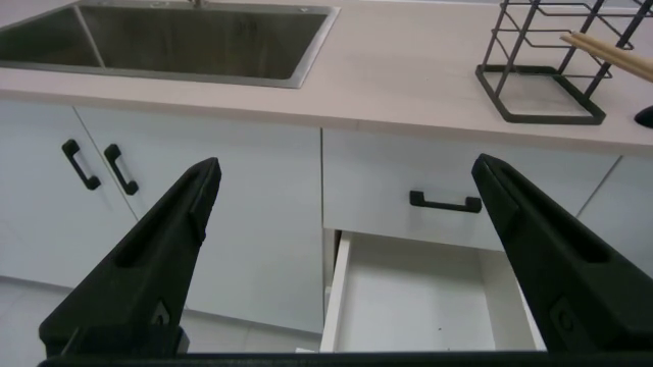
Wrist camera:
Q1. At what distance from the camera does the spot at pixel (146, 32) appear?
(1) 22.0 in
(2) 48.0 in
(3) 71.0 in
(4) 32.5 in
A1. (4)

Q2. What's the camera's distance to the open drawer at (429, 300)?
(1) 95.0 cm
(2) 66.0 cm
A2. (2)

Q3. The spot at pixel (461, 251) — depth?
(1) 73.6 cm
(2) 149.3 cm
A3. (1)

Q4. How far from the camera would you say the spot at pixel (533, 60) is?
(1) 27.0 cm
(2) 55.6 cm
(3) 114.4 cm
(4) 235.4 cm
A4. (2)

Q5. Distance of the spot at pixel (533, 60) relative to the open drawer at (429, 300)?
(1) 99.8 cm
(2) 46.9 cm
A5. (2)

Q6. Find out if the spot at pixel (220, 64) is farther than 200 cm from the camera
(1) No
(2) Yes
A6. (1)

